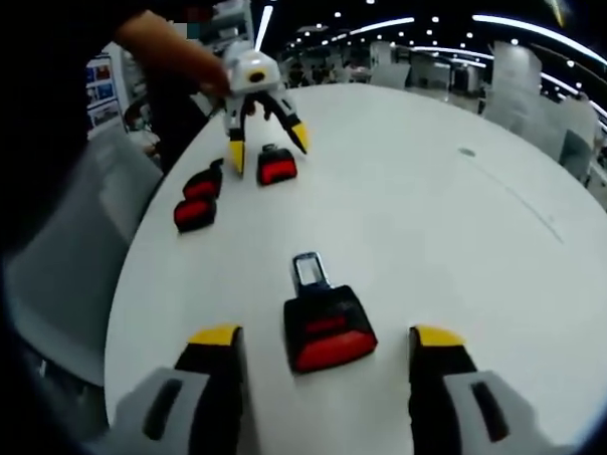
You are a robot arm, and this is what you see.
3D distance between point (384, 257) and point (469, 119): 81.7 cm
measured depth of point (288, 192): 25.6 cm
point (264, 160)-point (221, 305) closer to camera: point (221, 305)
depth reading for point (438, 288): 13.3 cm
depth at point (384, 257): 16.5 cm
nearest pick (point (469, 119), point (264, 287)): point (264, 287)
